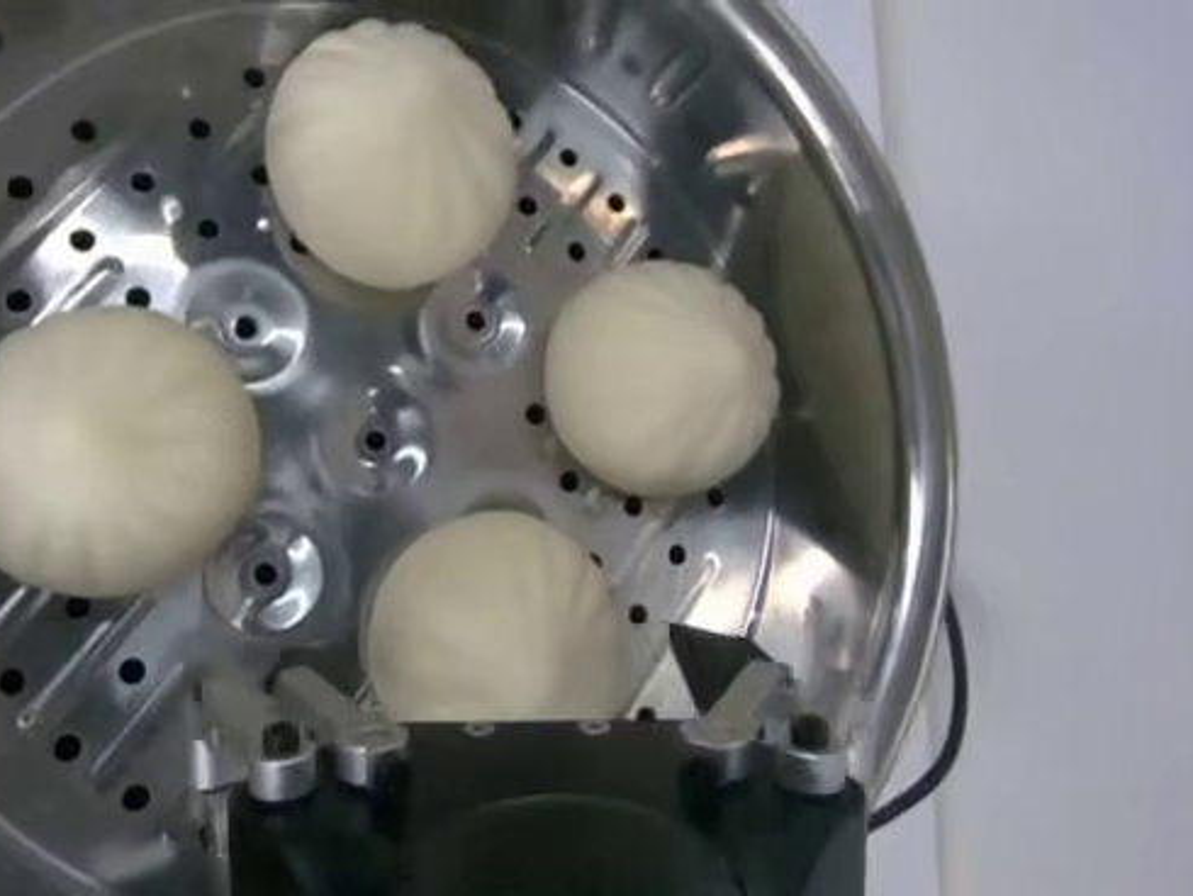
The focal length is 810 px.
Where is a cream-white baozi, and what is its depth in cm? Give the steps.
Position in the image: (390, 157)
Edges: (295, 59), (483, 247)
Apparent size = √((483 − 295)² + (247 − 59)²) = 266 px
Real size ≈ 7.3 cm
Depth = focal length × real size / apparent size = 810 × 7.3 / 266 = 22.2 cm
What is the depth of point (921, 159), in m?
0.48
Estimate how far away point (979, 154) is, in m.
0.46
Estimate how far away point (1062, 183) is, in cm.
47.3
